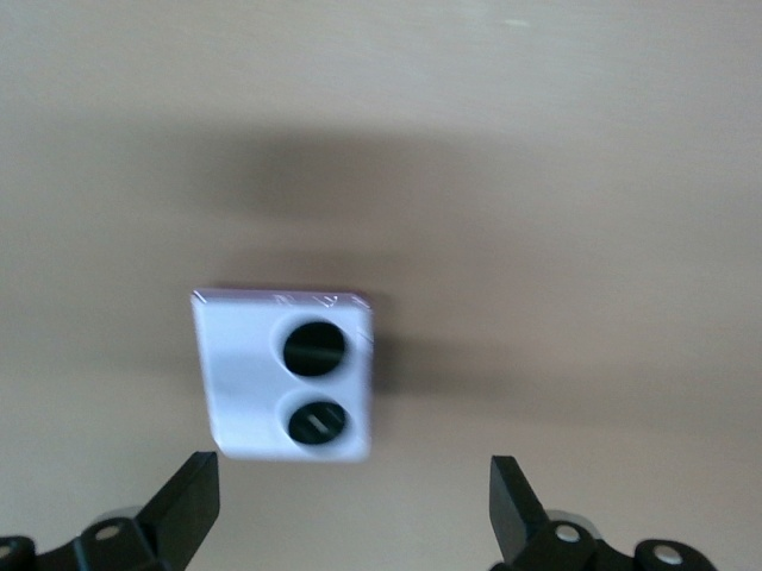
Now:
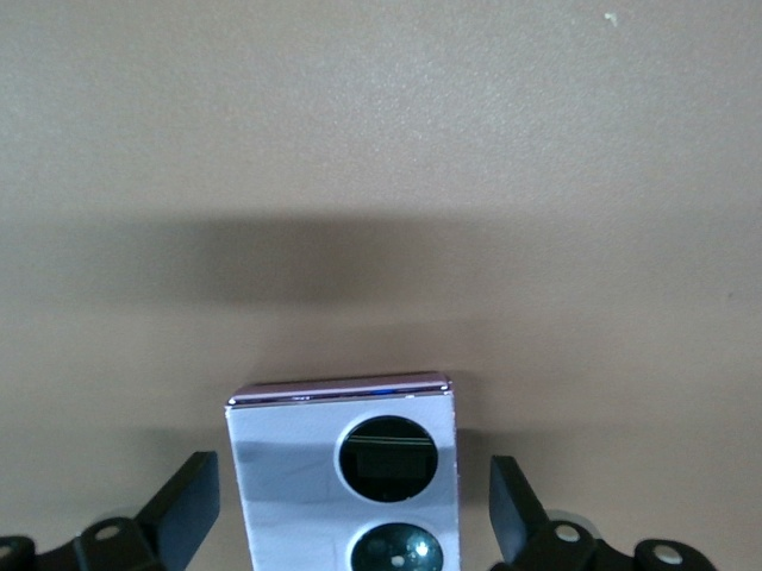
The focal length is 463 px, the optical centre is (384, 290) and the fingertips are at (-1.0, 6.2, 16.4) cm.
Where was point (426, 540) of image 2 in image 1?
[342, 413]
